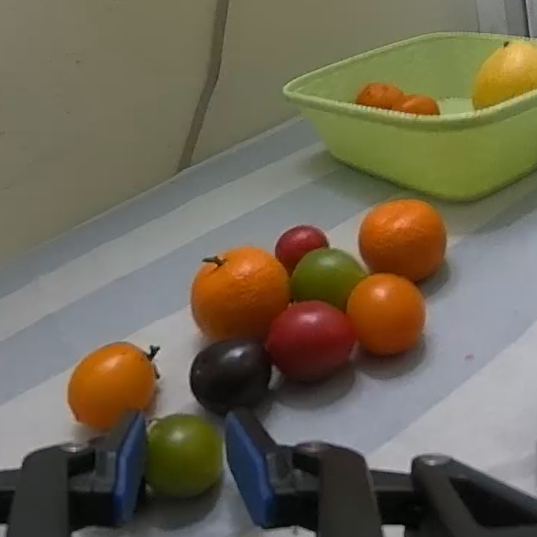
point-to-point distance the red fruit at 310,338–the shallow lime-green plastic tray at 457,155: 0.13 meters
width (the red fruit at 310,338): 0.03 meters
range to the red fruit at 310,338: 0.18 meters
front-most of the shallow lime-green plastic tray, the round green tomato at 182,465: the round green tomato
